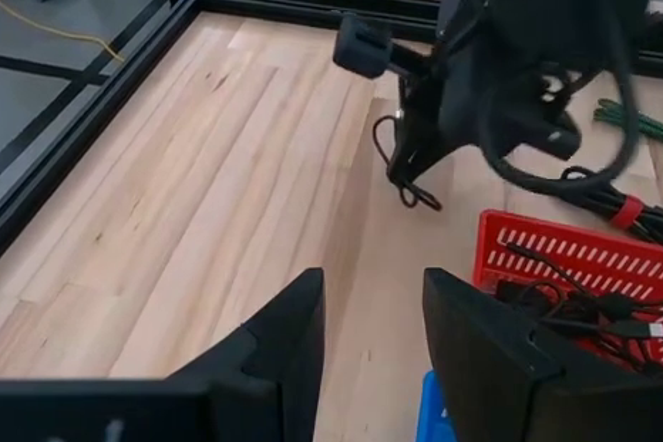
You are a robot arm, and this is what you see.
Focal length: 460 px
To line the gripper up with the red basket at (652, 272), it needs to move 206 millimeters to the right.
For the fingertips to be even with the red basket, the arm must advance 184 millimeters.
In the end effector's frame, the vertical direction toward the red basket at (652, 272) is down.
